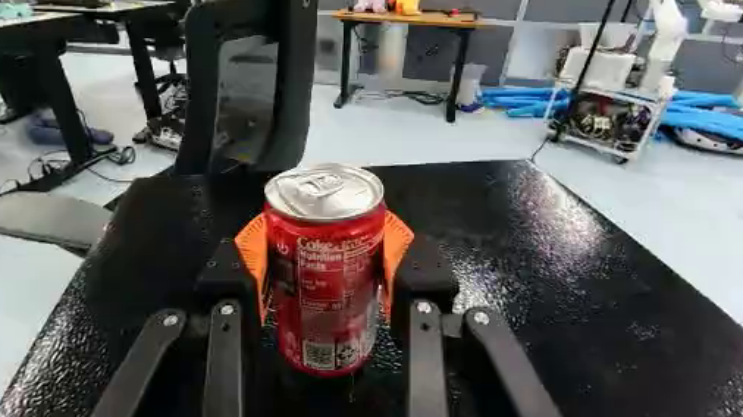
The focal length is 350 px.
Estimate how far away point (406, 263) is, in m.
0.141
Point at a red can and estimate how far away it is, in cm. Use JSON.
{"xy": [325, 269], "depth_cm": 15.7}
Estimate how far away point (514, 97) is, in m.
2.837
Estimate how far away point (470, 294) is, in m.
0.255
